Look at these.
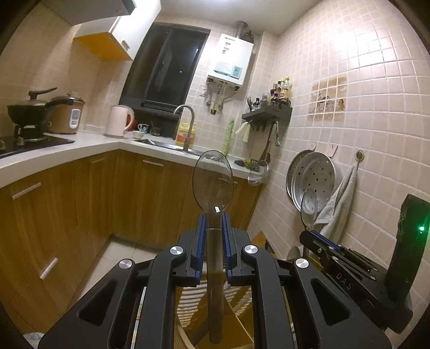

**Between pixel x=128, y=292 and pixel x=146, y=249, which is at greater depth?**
Pixel x=146, y=249

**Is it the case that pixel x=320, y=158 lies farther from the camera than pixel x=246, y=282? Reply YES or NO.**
YES

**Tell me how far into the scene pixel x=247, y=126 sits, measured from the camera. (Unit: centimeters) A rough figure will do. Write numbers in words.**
One hundred fourteen centimetres

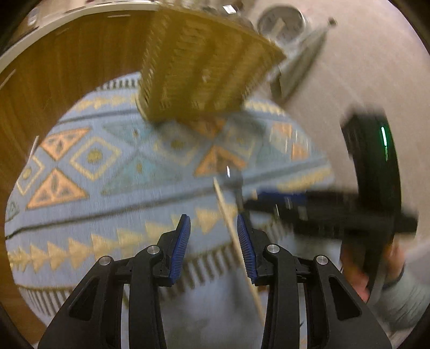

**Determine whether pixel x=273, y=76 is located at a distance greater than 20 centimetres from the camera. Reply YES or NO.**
YES

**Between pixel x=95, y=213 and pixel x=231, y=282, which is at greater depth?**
Pixel x=231, y=282

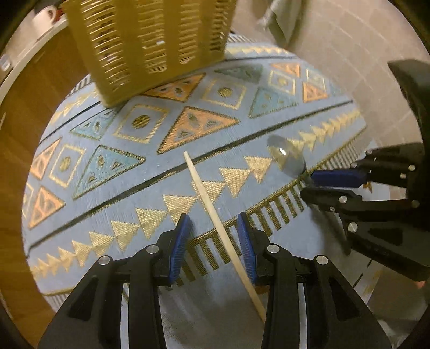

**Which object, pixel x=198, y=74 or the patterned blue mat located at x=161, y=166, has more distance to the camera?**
Pixel x=198, y=74

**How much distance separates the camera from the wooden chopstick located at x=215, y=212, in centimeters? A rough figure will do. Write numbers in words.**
Thirteen centimetres

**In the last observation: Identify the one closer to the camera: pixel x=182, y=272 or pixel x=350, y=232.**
Pixel x=350, y=232

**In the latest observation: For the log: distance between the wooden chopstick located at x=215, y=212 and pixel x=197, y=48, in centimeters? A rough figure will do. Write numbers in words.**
Nineteen centimetres

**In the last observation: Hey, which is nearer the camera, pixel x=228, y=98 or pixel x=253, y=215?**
Pixel x=253, y=215

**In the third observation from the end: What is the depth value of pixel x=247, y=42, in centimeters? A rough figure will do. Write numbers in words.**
One hundred twenty-three centimetres

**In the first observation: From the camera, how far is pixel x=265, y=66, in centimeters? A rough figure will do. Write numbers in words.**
One hundred thirty-one centimetres

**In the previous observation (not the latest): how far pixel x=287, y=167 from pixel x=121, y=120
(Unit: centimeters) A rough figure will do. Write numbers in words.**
Twenty-seven centimetres

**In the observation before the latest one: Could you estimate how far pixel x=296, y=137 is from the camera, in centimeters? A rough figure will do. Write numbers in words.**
Thirty-five centimetres

